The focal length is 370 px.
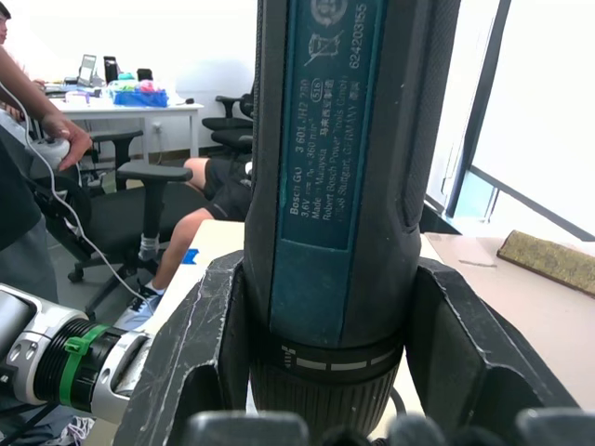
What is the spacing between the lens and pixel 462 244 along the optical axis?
0.63 metres

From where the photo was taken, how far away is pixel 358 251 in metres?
0.07

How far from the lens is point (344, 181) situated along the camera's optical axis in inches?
2.43

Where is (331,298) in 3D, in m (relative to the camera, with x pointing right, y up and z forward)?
(0.006, -0.014, 0.068)

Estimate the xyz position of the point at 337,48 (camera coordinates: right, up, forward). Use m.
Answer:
(0.006, 0.027, 0.058)

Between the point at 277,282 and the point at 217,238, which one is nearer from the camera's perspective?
the point at 277,282

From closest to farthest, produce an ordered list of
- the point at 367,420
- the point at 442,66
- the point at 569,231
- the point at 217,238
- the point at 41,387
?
1. the point at 442,66
2. the point at 367,420
3. the point at 41,387
4. the point at 217,238
5. the point at 569,231

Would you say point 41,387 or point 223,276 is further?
point 41,387

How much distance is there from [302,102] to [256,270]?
0.03 metres

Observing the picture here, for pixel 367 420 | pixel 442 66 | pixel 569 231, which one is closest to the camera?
pixel 442 66

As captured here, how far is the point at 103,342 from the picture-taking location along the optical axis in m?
0.25

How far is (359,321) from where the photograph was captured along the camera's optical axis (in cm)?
7.1

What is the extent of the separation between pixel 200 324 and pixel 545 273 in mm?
621

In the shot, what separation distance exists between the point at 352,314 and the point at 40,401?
10.90 inches

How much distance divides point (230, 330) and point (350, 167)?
3.5 cm

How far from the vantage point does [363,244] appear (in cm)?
6.5

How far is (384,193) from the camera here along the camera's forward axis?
0.205 feet

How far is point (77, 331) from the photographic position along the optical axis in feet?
0.82

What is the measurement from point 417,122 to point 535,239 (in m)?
0.62

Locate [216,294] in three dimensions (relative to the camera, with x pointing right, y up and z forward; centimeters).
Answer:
(-1.6, -1.4, 6.9)

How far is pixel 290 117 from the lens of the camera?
6.2 centimetres

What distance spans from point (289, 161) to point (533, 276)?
23.89 inches

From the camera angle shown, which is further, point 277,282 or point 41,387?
point 41,387
